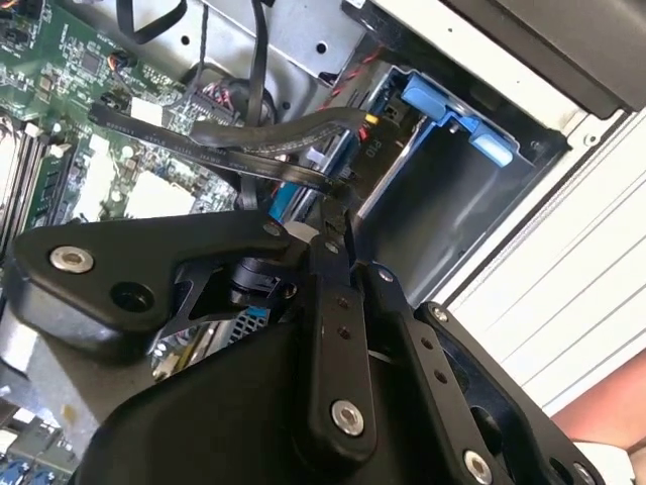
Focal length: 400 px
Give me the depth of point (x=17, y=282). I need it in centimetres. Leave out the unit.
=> 6.3
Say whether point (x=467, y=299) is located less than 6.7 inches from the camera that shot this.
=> no
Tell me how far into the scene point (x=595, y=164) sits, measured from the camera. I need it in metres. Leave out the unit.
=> 0.306
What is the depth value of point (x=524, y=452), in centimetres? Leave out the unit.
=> 8.2
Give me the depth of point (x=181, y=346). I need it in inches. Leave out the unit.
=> 14.8
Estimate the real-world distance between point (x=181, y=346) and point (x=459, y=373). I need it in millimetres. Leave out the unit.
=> 325
